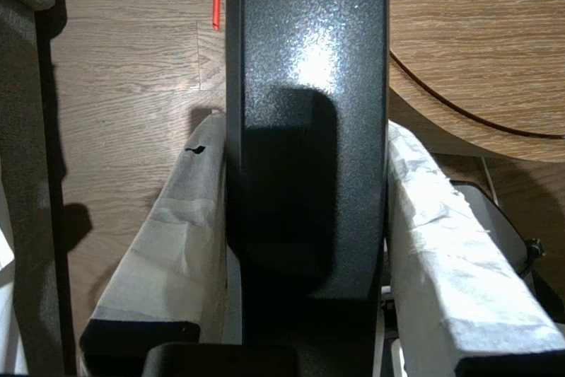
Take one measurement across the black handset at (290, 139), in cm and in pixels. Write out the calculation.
True size ≈ 3.9 cm
Edge pixels: (226, 139), (385, 139)
Apparent size = 385 − 226 = 159 px
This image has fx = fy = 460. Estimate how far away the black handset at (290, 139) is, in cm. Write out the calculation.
Depth = focal length × true size / apparent size = 460 × 3.9 / 159 = 11.3 cm
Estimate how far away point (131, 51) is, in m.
0.861
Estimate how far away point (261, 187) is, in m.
0.110
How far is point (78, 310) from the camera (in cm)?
85.2
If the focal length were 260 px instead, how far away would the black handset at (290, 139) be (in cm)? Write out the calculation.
Depth = focal length × true size / apparent size = 260 × 3.9 / 159 = 6.4 cm
